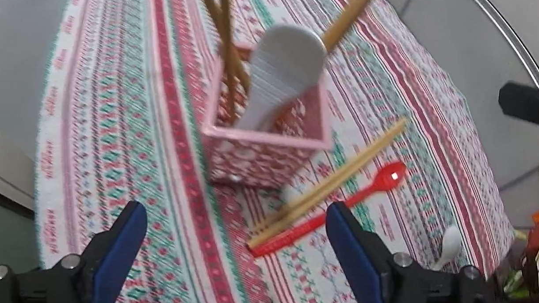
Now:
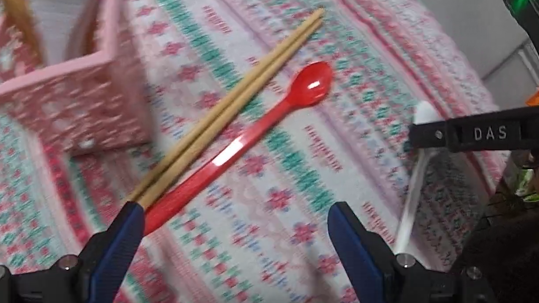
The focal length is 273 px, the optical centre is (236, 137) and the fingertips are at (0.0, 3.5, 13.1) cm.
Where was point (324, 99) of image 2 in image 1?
[394, 188]
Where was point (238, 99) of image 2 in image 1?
[343, 176]
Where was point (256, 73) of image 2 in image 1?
[357, 159]
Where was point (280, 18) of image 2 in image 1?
[377, 117]
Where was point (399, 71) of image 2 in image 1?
[444, 177]
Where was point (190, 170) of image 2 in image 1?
[304, 217]
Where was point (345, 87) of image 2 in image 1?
[409, 182]
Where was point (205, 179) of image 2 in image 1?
[313, 227]
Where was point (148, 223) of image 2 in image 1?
[266, 247]
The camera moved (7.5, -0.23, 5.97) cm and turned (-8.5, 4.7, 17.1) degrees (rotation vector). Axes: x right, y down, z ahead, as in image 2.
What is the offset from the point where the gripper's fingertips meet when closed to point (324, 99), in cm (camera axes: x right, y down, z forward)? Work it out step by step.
Same point in image 1: (394, 188)
Lens distortion: too large to triangulate
Depth by eye ≈ 18.0 cm
Right of the camera ≈ 6.0 cm
Down from the camera ≈ -2.6 cm
Offset = (right, down, depth) - fingertips = (6.0, -2.6, 18.0) - (0.0, 3.5, 13.1) = (6.0, -6.1, 4.9) cm
Between the fingers? no
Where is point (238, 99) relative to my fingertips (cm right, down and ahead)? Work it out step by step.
Same point in image 1: (343, 176)
Lens distortion: too large to triangulate
Depth by eye ≈ 17.3 cm
Right of the camera = (x - centre x) * depth / focal length = (238 - 236) * 17.3 / 273 = 0.1 cm
Down from the camera = (y - centre y) * depth / focal length = (99 - 137) * 17.3 / 273 = -2.4 cm
Offset = (right, down, depth) - fingertips = (0.1, -2.4, 17.3) - (0.0, 3.5, 13.1) = (0.1, -5.9, 4.2) cm
Between the fingers? no
